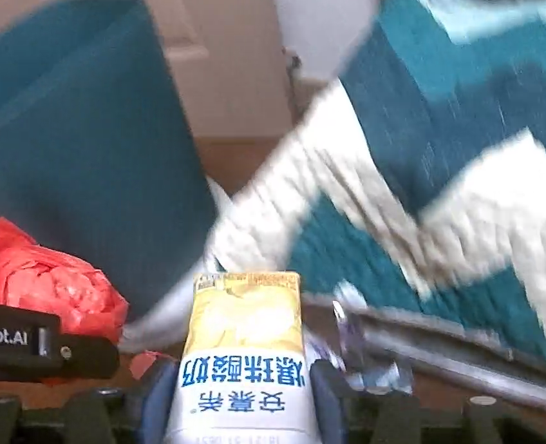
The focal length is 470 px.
Is the spot @ (30, 270) or the teal bin @ (82, 129) the nearer one? the spot @ (30, 270)
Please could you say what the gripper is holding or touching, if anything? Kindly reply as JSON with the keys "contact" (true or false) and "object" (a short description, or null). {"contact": true, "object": "yellow and white package with blue Chinese characters"}
Of pixel (536, 146) and pixel (262, 122), which sits deeper in the scene? pixel (262, 122)
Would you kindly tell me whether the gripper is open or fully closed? Partly open
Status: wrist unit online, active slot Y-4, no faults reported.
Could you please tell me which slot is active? Slot Y-4
Is pixel (103, 208) or pixel (38, 327) the nearer one? pixel (38, 327)
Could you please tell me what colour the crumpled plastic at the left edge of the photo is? The crumpled plastic at the left edge is red.
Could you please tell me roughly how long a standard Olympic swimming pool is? About 50 metres
